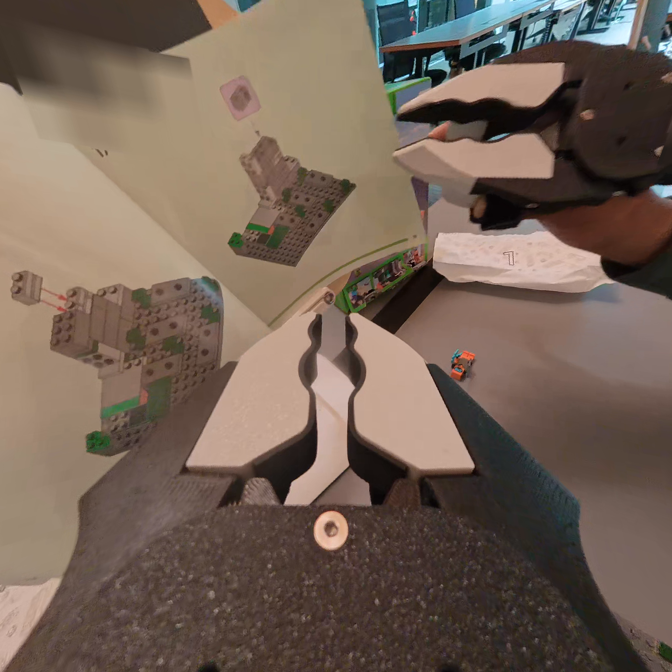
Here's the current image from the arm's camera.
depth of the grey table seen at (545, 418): 321 mm
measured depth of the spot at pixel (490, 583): 43 mm
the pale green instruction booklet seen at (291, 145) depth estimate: 214 mm
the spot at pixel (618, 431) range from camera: 301 mm
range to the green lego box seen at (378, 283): 473 mm
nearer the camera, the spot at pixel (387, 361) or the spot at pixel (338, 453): the spot at pixel (387, 361)
